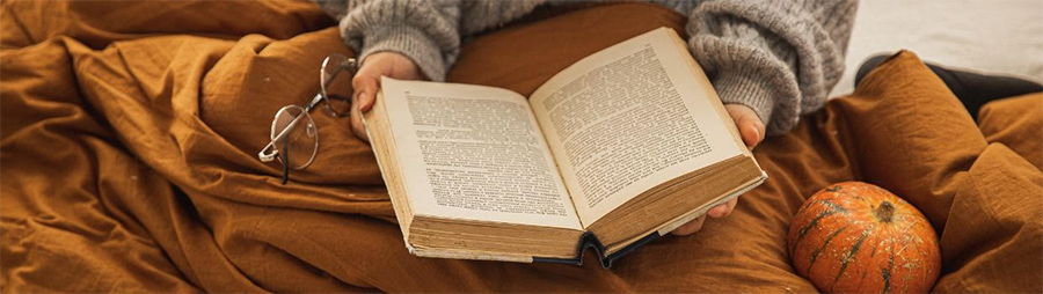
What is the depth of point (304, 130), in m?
0.960
